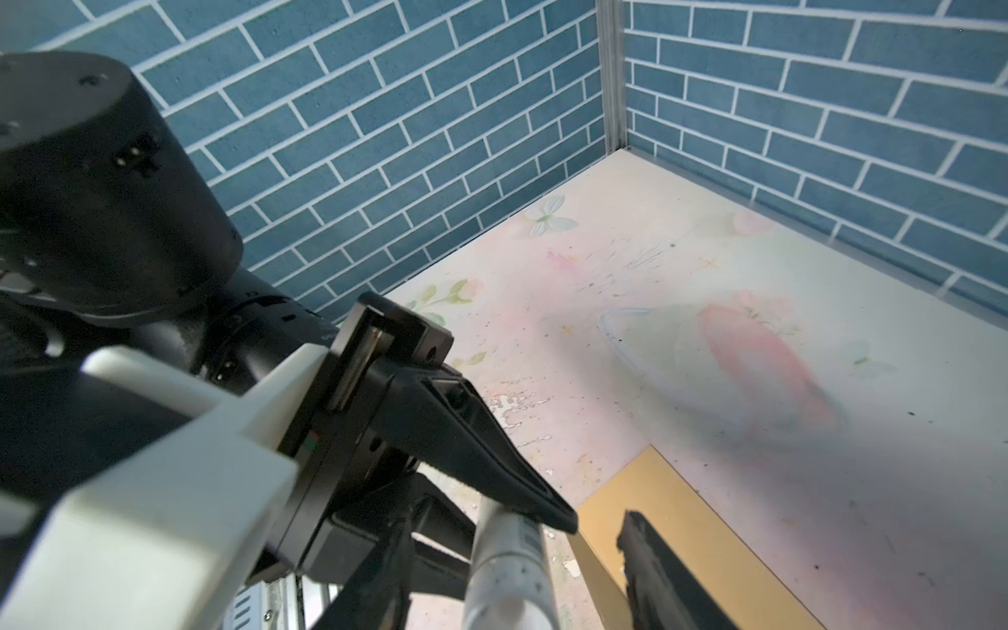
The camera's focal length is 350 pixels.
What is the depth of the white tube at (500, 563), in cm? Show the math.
Physical size ≈ 2.1 cm
Edges: (470, 563), (548, 563)
Size in the image = 548 - 470 = 78 px
Depth = focal length * physical size / size in the image = 350 * 2.1 / 78 = 9.4 cm
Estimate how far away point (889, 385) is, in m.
0.355
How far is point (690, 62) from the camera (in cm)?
54.7
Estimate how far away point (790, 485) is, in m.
0.329
